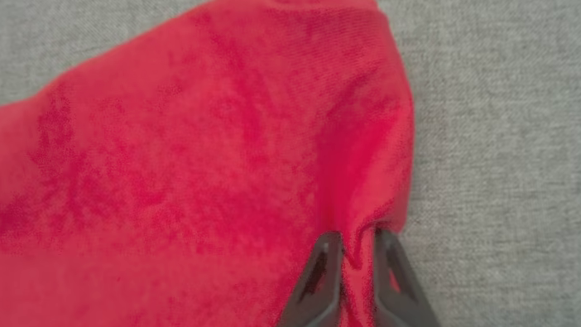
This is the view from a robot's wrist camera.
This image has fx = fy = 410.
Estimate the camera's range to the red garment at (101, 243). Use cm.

11.4 cm from the camera.

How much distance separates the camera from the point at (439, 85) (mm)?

I'd say 113 mm.

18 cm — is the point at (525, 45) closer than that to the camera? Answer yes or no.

yes

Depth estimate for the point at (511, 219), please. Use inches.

About 3.8 in from the camera.

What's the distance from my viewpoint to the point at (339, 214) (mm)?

Estimated at 99 mm.

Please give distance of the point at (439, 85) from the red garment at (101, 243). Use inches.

I'd say 4.0 in.

